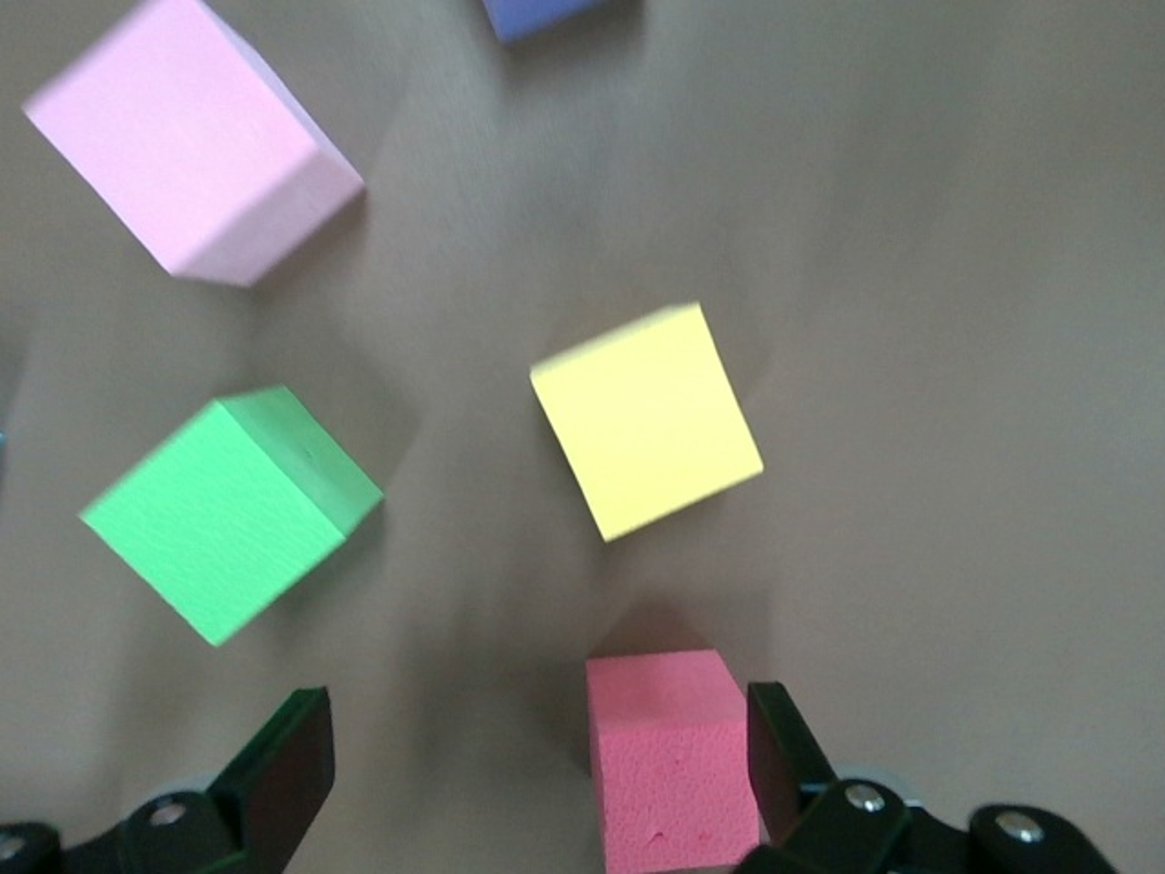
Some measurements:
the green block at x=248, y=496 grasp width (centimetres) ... 7.9
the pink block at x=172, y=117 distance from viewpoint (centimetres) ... 21.0
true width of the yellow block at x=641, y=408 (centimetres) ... 5.9
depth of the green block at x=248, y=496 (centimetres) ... 22.7
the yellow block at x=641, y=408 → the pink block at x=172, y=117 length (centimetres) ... 16.8
